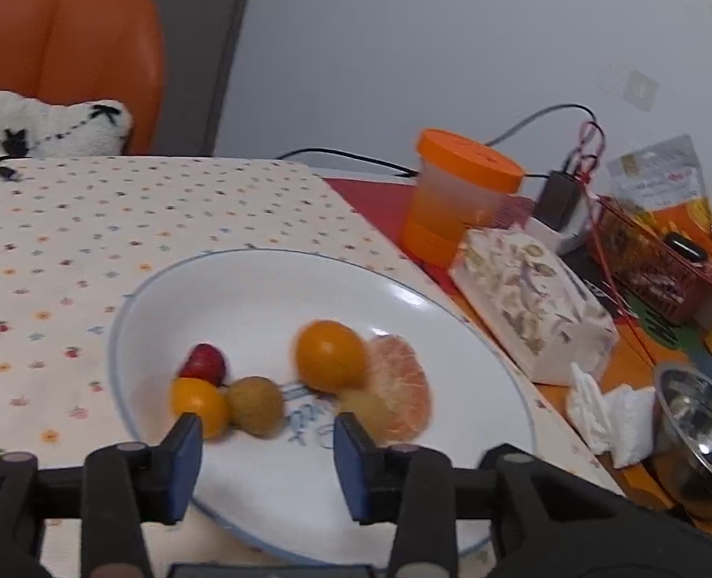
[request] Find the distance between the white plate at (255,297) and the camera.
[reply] Roughly 29.0 centimeters from the viewpoint.
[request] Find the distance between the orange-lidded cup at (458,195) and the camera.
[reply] Roughly 43.5 centimeters from the viewpoint.
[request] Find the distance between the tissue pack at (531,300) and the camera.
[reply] Roughly 35.3 centimeters from the viewpoint.
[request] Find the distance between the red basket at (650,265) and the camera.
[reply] Roughly 60.2 centimeters from the viewpoint.
